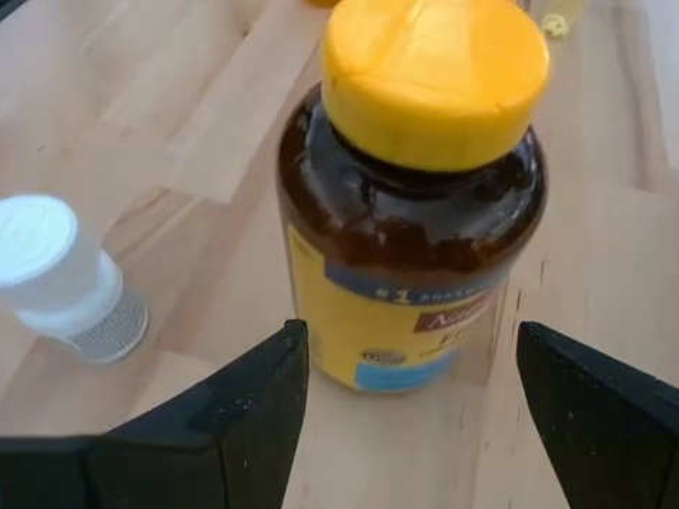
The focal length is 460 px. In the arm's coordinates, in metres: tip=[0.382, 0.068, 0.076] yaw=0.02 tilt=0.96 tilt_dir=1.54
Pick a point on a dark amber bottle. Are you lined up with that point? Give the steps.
Dark amber bottle: pixel (415, 271)
Where the gripper would land if lowered straight down: (384, 431)
Offset right in the image ≈ -0.003 m
Offset up in the image ≈ 0.012 m
Image right, in the arm's axes = (cos(yaw), sin(yaw)) = (cos(0.02), sin(0.02)) = (1.000, 0.020)
Image up, in the arm's axes = (-sin(yaw), cos(yaw)) = (-0.020, 1.000)
Move = offset right · image right + offset up · image up = -0.003 · (1.000, 0.020) + 0.012 · (-0.020, 1.000) = (-0.003, 0.012) m
Goal = tip + move = (0.382, 0.068) + (-0.003, 0.012) = (0.379, 0.080) m
Distance to move = √((-0.003)² + 0.012²) = 0.012 m
Lined up (within 0.02 m)? 0.012 < 0.02, so yes
